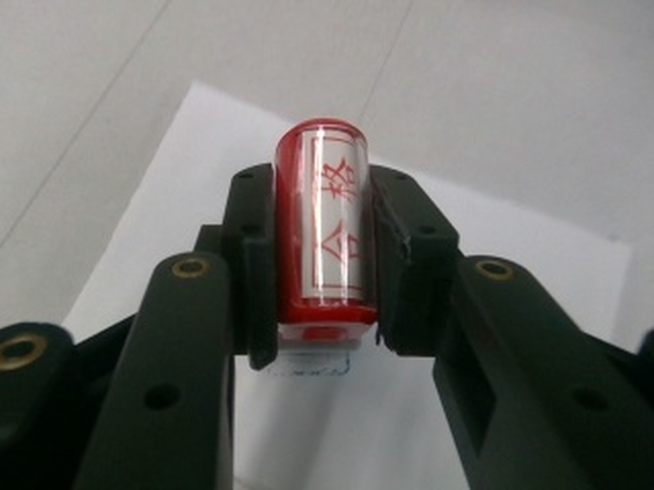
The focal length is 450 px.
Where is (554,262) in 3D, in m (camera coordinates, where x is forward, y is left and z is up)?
(0.147, -0.072, -0.005)

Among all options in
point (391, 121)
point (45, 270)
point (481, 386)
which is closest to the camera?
point (481, 386)

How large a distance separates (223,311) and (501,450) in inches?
1.74

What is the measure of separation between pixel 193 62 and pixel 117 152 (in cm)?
4.6

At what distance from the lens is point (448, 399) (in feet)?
0.272

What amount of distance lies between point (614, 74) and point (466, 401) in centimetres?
16.0

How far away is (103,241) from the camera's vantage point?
139 mm

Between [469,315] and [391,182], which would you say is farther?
[391,182]

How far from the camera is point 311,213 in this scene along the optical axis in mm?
99

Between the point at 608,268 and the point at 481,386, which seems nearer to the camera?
the point at 481,386

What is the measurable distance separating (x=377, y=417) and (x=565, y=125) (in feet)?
0.407

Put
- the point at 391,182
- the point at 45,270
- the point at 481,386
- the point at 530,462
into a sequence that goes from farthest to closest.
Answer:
the point at 45,270, the point at 391,182, the point at 481,386, the point at 530,462

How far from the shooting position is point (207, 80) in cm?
16.3

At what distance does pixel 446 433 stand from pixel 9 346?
109 millimetres

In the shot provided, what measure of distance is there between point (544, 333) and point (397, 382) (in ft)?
0.226

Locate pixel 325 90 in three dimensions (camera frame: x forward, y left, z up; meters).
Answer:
(0.166, 0.001, 0.057)

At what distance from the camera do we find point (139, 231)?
13.5 centimetres

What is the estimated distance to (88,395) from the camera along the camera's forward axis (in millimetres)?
65

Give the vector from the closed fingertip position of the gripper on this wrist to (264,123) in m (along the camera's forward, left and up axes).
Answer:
(0.043, 0.017, 0.037)

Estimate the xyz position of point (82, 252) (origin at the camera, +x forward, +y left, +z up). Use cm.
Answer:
(13.7, 7.9, -0.2)

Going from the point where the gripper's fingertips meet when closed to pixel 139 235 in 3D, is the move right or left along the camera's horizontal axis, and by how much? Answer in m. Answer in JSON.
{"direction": "left", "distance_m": 0.054}

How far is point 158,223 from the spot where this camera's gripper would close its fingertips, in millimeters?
56

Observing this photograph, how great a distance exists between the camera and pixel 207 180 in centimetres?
14.2

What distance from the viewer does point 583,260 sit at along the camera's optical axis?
148 mm

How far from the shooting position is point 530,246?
0.484 ft

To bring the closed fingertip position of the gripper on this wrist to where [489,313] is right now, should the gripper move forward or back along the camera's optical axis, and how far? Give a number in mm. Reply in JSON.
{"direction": "back", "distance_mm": 37}

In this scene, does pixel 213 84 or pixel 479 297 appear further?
pixel 213 84
